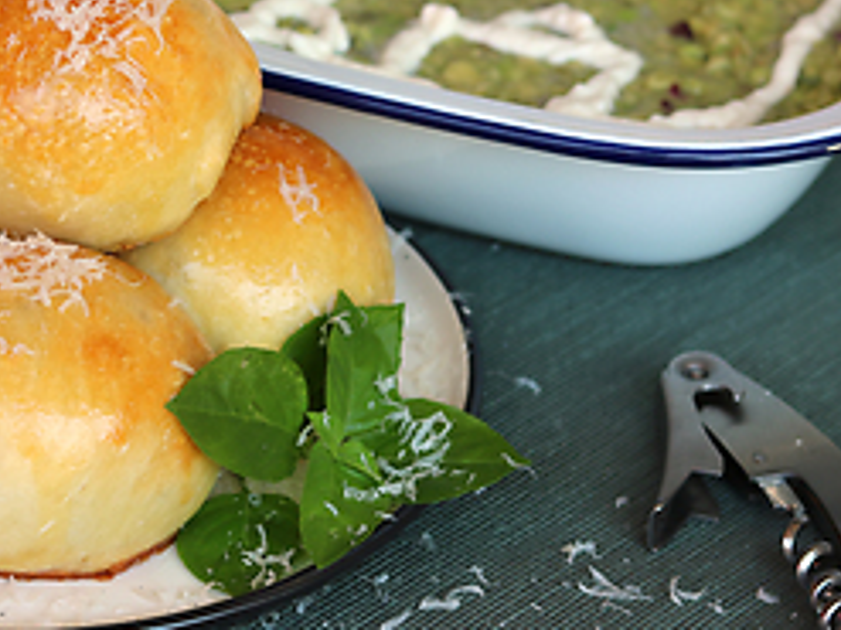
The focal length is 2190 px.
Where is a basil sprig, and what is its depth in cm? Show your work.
Pixel: (331, 441)
Opposite edges: (178, 536), (461, 410)
Size in the image = sqrt((461 - 178)^2 + (536 - 410)^2) = 310 px
True size: about 6.2 cm
Depth = focal length * true size / size in the image = 2190 * 6.2 / 310 = 43.8 cm
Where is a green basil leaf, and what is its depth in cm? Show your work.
Pixel: (362, 366)
Opposite edges: (338, 444), (372, 308)
Size in the image = sqrt((372 - 338)^2 + (444 - 308)^2) = 140 px
True size: about 2.8 cm
Depth = focal length * true size / size in the image = 2190 * 2.8 / 140 = 43.8 cm
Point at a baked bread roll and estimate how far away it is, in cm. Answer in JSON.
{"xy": [80, 93], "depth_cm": 44.0}
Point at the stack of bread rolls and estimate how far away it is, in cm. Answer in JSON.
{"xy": [49, 253], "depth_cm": 44.4}
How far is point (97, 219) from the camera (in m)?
0.45
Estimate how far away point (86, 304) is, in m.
0.43
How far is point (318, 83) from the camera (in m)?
0.51
